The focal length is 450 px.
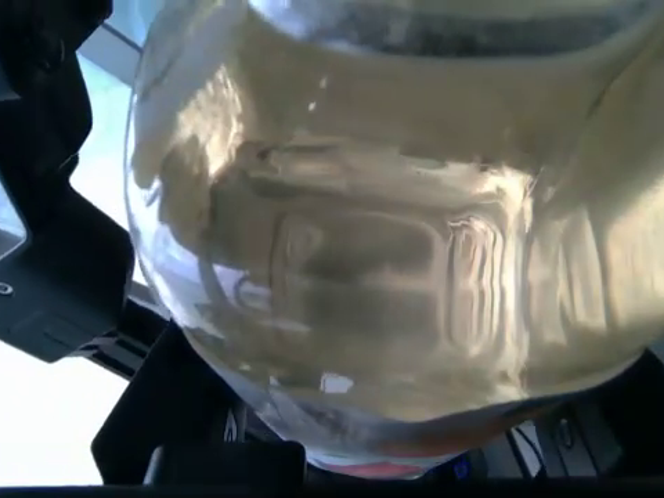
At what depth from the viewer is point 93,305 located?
0.807ft

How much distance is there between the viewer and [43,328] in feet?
0.803

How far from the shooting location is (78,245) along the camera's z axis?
0.765 ft

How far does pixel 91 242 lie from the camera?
0.789ft

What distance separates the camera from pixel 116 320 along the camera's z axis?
0.856 ft

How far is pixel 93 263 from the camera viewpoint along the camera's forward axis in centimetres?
24.2
